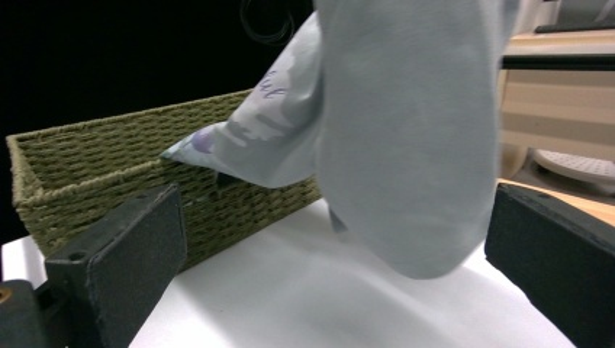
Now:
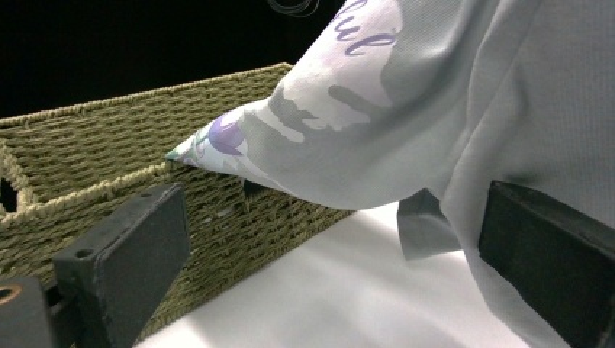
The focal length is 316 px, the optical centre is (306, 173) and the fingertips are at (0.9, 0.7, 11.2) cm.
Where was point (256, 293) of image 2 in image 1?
[226, 262]
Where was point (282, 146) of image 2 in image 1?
[234, 148]
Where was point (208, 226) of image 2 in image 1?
[189, 209]
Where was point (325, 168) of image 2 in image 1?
[259, 162]
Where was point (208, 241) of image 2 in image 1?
[189, 220]
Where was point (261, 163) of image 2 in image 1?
[223, 158]
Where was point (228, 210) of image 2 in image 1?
[205, 197]
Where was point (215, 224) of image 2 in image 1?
[195, 207]
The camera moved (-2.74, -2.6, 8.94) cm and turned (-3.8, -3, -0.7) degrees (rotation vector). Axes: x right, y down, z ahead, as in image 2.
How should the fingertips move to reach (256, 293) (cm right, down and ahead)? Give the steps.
Match in image 1: (226, 262)
Lens distortion: small
Without the rotation = (226, 262) rotated by (3.8, 3, 0.7) degrees = (244, 238)
Disparity in y = 238 - 293 = -55 px
Pixels from centre = 238 - 173 = 65 px
Depth = (focal length × move down - pixels from centre × move ahead) / disparity = (316 × (-2.6) - 65 × 8.94) / (-55) = (-821.6 - 581.1) / (-55) = -1402.7 / (-55) = 25.5 cm
Right of the camera = (x - centre x) × depth / focal length = (256 - 306) × 25.5 / 316 = -4.0 cm
Down from the camera = (y - centre y) × depth / focal length = (293 - 173) × 25.5 / 316 = 9.7 cm
Offset = (right, down, depth) - fingertips = (-4.0, 9.7, 25.5) - (0.9, 0.7, 11.2) = (-4.9, 9.0, 14.3) cm
Would the fingertips close on that exact spot? no
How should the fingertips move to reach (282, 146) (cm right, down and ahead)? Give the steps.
Match in image 1: (234, 148)
Lens distortion: small
Without the rotation = (234, 148) rotated by (3.8, 3, 0.7) degrees = (251, 126)
Disparity in x = 251 - 282 = -31 px
Pixels from centre = 251 - 306 = -55 px
Depth = (focal length × move right - pixels from centre × move ahead) / disparity = (316 × (-2.74) - (-55) × 8.94) / (-31) = (-865.84 - (-491.7)) / (-31) = -374.14 / (-31) = 12.1 cm
Right of the camera = (x - centre x) × depth / focal length = (282 - 306) × 12.1 / 316 = -0.9 cm
Down from the camera = (y - centre y) × depth / focal length = (146 - 173) × 12.1 / 316 = -1.0 cm
Offset = (right, down, depth) - fingertips = (-0.9, -1.0, 12.1) - (0.9, 0.7, 11.2) = (-1.8, -1.7, 0.9) cm
Would the fingertips close on that exact spot? maybe
